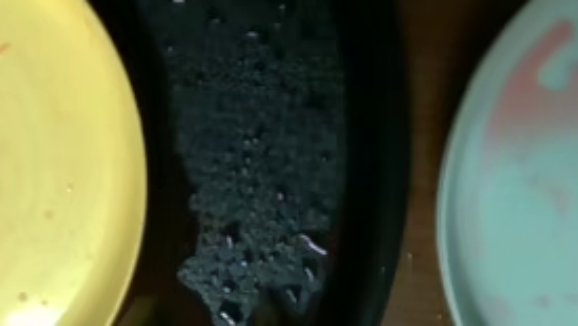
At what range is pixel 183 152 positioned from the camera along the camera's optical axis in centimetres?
22.7

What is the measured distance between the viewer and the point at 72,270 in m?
0.226

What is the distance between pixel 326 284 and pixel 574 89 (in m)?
0.100

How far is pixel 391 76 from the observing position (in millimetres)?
229

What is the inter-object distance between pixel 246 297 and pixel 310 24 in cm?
9.3

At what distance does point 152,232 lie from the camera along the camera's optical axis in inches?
9.03

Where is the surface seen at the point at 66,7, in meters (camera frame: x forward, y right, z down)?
(0.215, -0.074, -0.051)

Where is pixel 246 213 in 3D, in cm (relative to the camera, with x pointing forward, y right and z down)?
(23.0, -1.5, 1.6)

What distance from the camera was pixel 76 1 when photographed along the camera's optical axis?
21.4cm

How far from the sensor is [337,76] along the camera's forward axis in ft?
0.742

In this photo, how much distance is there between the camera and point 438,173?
235 mm

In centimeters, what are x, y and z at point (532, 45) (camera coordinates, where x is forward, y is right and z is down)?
(22.6, 7.7, -3.8)

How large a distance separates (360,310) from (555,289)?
6.2 centimetres

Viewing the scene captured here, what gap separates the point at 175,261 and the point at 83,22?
0.086m

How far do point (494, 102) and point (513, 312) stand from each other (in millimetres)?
68

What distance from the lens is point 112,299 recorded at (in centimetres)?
22.3

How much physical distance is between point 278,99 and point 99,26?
0.064 metres

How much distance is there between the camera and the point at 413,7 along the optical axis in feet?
0.752
